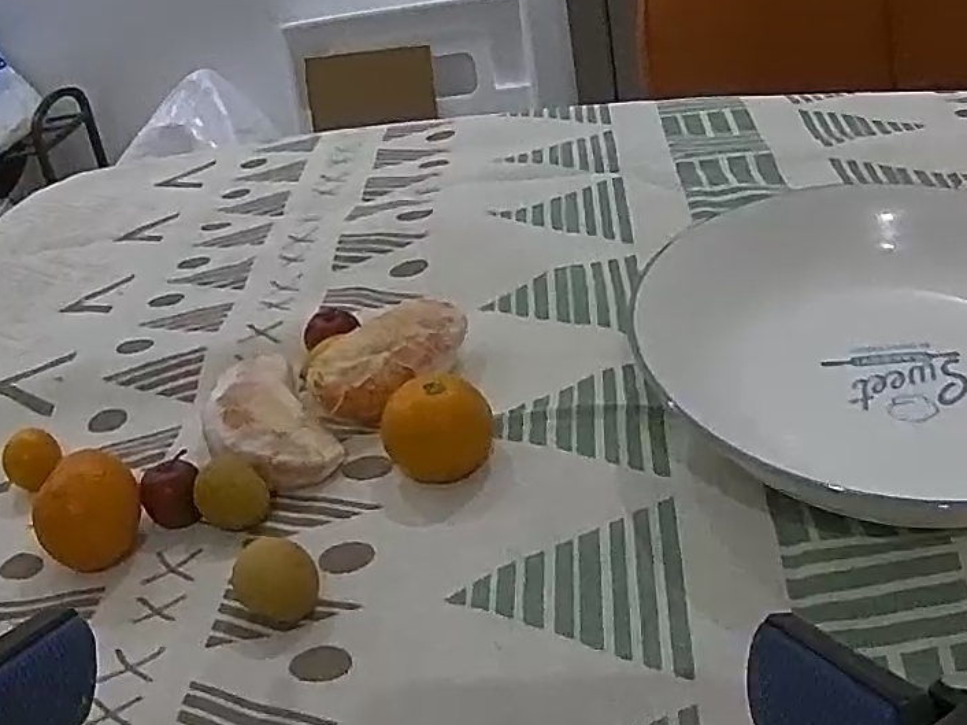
The small fruit located at (275, 579) sits 12 inches from the camera.
The white plate located at (900, 355) and the orange located at (436, 424) sit about 7 inches from each other.
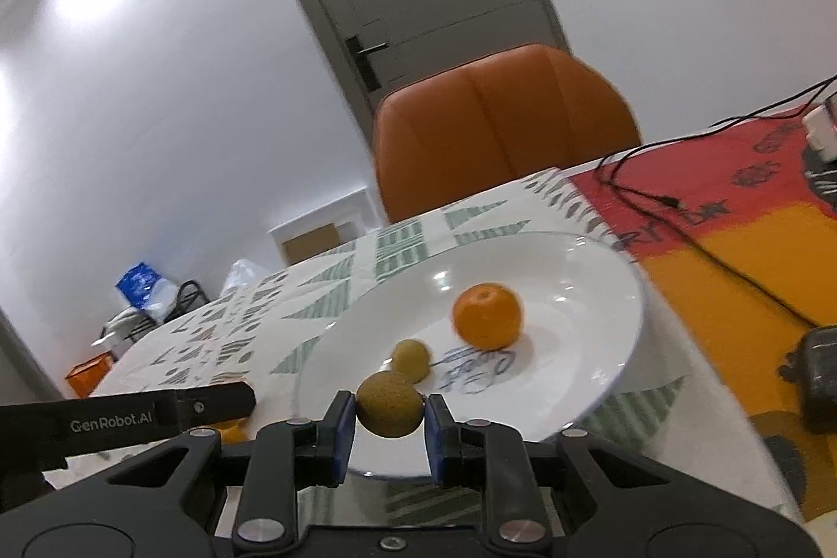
The yellow-green fruit located at (411, 355) sits 11 inches from the camera.
The small orange located at (487, 312) and the yellow-green fruit located at (411, 355) sit about 2 inches from each other.
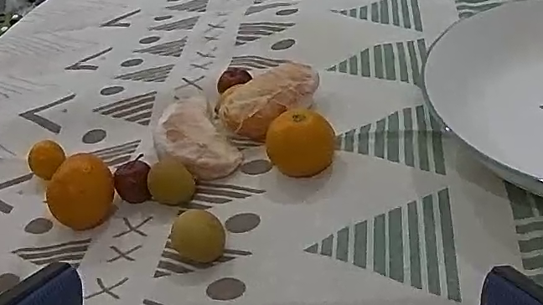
The orange located at (299, 142) sits 13 inches from the camera.
The small fruit located at (197, 233) and the orange located at (299, 142) sit about 3 inches from each other.
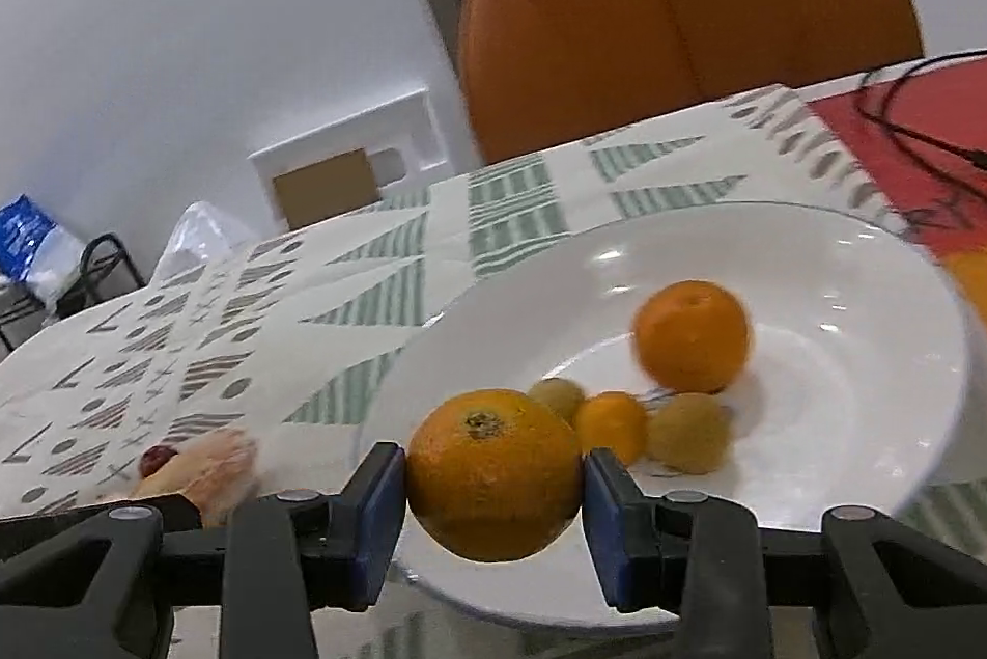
The yellow fruit located at (692, 427) sits 9 inches from the camera.
The white plate located at (847, 394) and the round orange located at (692, 333) sit about 2 inches from each other.
